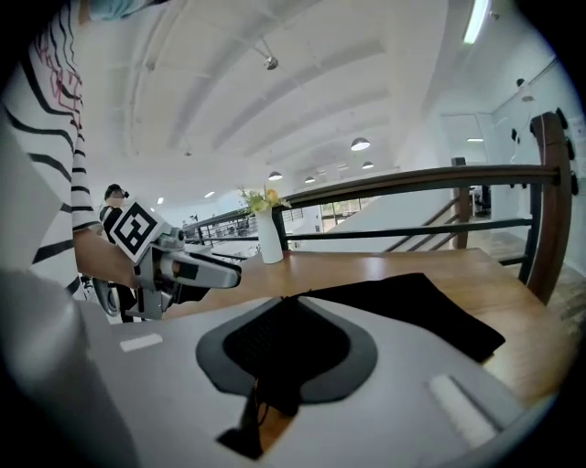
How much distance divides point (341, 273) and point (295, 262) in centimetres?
21.5

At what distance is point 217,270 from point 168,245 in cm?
7.4

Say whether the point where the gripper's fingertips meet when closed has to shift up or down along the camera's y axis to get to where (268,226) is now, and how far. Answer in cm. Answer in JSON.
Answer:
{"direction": "up", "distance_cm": 7.1}

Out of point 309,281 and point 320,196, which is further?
point 320,196

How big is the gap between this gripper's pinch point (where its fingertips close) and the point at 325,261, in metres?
0.434

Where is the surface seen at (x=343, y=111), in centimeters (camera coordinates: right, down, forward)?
(134.9, -305.7, 279.1)

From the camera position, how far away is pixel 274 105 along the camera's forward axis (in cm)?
259.6

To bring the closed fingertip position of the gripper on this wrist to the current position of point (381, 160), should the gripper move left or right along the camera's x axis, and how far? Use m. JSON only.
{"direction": "right", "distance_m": 3.341}

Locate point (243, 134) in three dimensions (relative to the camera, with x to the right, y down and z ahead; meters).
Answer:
(-1.386, -2.756, 3.402)

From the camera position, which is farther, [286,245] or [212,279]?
[286,245]

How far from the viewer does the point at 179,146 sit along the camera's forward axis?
269.8 cm

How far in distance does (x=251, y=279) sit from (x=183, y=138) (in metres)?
4.153

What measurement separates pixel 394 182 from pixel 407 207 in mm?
1530

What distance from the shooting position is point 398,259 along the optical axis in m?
0.394

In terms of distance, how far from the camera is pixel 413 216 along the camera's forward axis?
1.437 metres

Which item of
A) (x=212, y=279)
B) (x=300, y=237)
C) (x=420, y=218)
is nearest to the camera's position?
(x=212, y=279)

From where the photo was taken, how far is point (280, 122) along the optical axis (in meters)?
3.169

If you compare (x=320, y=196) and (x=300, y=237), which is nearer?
(x=320, y=196)

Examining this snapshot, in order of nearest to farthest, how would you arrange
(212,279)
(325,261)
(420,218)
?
1. (212,279)
2. (325,261)
3. (420,218)

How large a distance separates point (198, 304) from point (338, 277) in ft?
1.445

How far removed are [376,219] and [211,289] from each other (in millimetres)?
1971

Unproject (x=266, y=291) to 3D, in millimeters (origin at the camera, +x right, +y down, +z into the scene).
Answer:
(-73, 181, 389)

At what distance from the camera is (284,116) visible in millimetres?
2988

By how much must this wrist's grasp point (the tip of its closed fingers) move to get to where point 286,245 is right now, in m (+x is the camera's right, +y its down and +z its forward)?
(-0.024, 0.035, 0.701)

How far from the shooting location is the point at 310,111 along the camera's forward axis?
2.856 meters

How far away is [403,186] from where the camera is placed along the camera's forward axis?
1.431 ft

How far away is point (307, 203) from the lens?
0.684 meters
